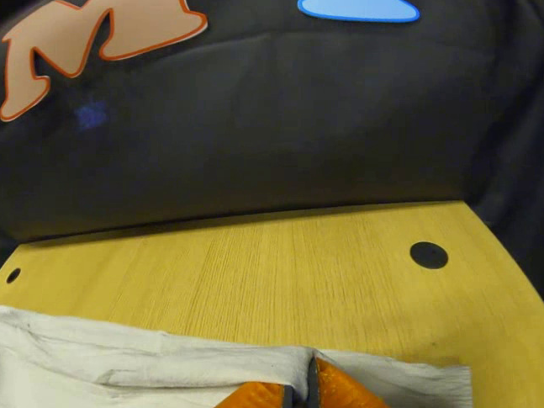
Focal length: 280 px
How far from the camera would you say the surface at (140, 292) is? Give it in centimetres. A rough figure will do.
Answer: It's about 32 centimetres away.
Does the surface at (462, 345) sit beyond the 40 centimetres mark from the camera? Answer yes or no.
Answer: no
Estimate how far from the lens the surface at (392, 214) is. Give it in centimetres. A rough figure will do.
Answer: It's roughly 42 centimetres from the lens.
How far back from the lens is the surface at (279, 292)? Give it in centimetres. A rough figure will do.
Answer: Depth: 30 centimetres.
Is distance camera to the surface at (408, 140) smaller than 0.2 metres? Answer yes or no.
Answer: no
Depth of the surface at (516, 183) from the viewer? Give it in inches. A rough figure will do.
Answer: 14 inches or so.
